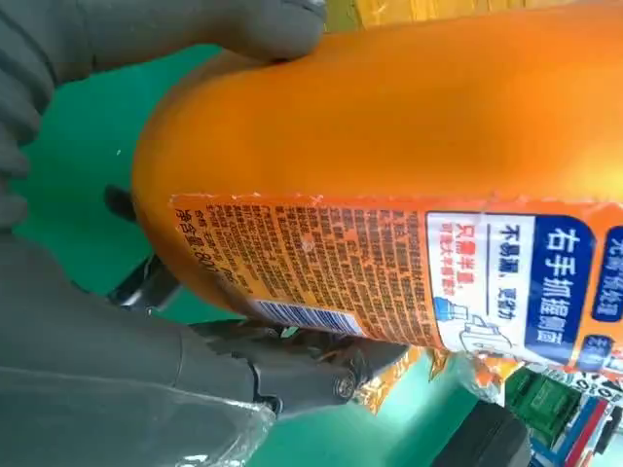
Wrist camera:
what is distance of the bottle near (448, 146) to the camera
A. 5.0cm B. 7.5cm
B.
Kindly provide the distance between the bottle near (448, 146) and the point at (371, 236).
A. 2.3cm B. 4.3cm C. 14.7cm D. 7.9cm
A.
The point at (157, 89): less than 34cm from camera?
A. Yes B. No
A.
